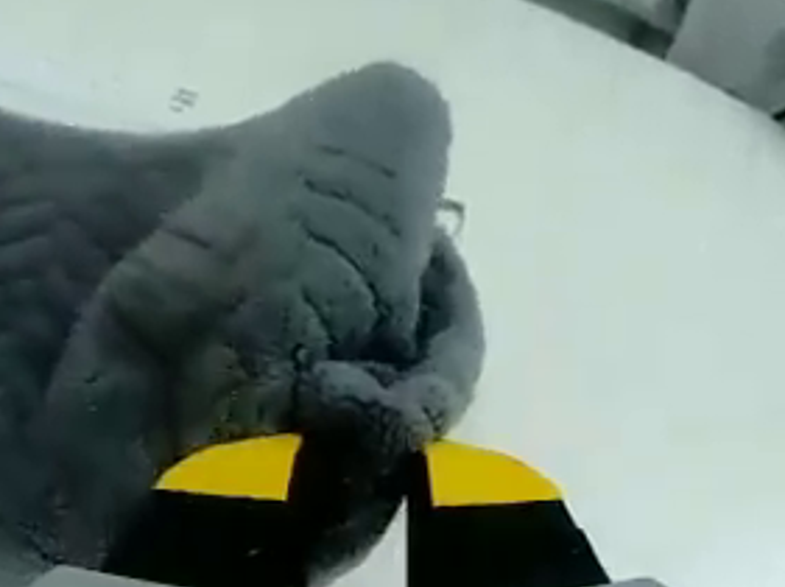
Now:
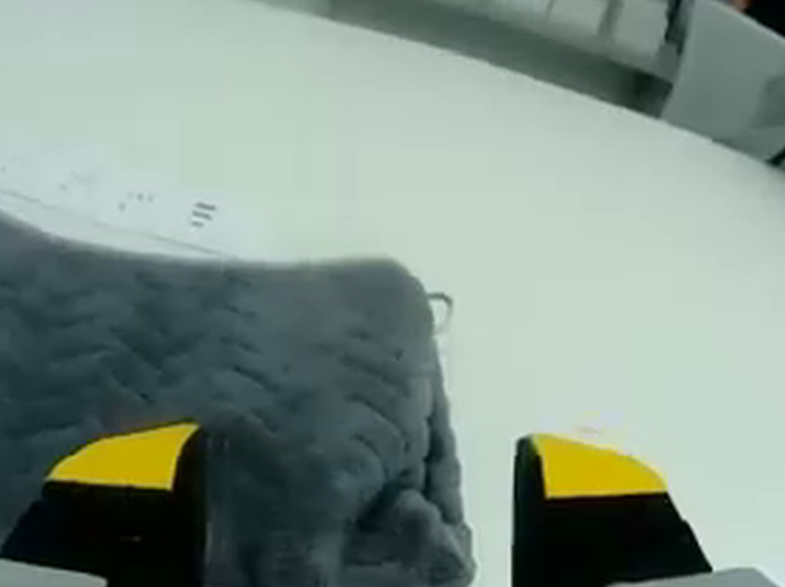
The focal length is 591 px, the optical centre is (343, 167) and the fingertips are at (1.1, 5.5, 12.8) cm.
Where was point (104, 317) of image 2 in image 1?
[53, 199]
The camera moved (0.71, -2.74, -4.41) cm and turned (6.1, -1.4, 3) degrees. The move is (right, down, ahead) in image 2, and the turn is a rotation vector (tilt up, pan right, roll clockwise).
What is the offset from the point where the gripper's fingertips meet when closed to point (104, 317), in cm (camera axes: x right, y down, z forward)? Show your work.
Same point in image 1: (53, 199)
Lens distortion: too large to triangulate
Estimated depth ~ 23.0 cm
Right of the camera ~ -10.1 cm
Down from the camera ~ 6.3 cm
From the fingertips = (right, down, depth) - fingertips = (-10.1, 6.3, 23.0) - (1.1, 5.5, 12.8) = (-11.2, 0.8, 10.2) cm
If I closed now, would that point be between the fingertips? no
